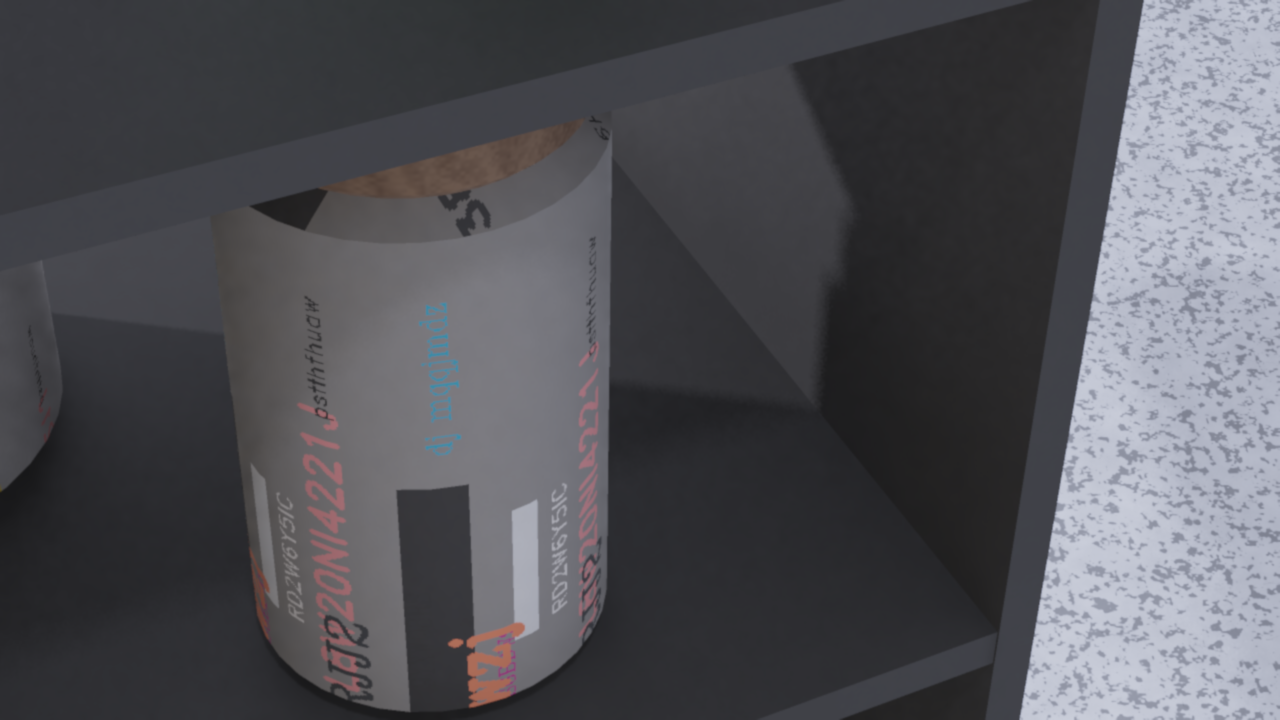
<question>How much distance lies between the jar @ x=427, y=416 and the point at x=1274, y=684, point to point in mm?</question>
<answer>1581</answer>
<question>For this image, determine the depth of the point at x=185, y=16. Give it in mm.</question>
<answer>350</answer>
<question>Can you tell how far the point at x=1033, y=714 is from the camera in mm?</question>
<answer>1849</answer>
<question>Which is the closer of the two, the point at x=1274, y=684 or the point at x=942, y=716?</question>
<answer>point at x=942, y=716</answer>
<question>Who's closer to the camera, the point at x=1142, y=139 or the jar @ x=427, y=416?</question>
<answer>jar @ x=427, y=416</answer>
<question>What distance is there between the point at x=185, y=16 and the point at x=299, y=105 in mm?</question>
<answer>28</answer>
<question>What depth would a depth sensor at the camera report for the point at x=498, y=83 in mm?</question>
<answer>339</answer>
